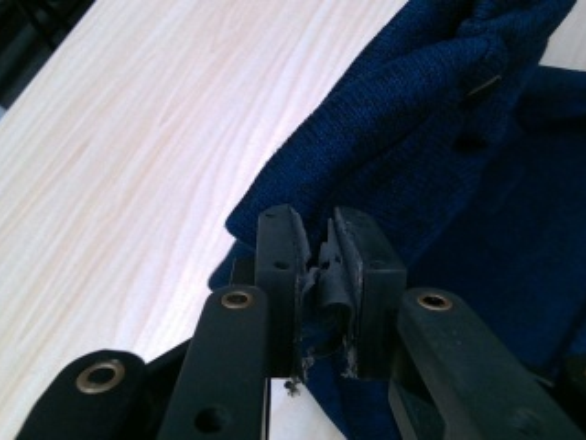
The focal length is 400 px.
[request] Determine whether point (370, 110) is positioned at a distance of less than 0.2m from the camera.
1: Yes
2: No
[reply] 1
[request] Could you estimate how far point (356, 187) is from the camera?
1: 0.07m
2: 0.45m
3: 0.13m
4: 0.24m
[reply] 3
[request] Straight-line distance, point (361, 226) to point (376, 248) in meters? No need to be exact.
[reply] 0.01m
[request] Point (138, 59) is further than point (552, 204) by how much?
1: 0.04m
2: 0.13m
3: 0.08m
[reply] 2
